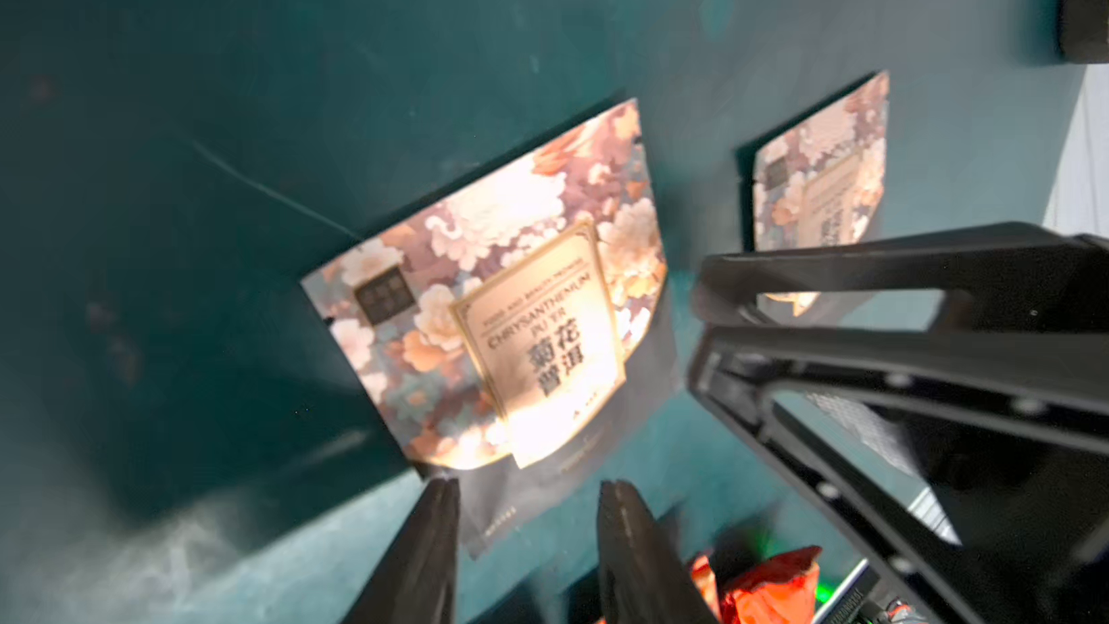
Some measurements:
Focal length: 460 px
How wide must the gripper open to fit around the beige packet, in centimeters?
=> 8.0 centimetres.
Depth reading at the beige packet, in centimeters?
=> 10.3 centimetres.
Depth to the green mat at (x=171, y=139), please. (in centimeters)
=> 6.6 centimetres.
